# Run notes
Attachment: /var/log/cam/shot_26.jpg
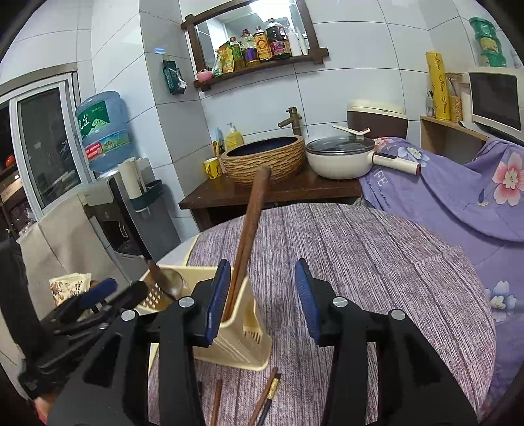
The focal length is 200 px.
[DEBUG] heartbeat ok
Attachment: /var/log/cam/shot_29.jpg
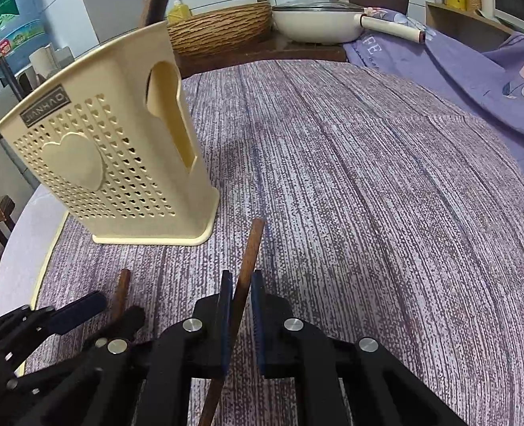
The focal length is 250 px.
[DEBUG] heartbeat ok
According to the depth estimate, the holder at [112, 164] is 12.6 cm from the camera.
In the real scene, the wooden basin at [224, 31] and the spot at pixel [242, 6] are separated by 9.6 cm, point to point.
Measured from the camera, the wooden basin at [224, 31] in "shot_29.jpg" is 56.1 cm away.
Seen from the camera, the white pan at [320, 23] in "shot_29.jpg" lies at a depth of 48.7 cm.
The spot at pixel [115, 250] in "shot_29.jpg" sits 19.6 cm from the camera.
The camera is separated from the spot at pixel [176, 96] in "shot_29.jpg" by 13.8 cm.
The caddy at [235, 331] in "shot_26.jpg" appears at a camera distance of 15.7 cm.
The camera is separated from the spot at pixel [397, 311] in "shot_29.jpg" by 13.2 cm.
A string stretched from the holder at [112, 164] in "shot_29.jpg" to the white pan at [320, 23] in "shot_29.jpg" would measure 64.2 cm.
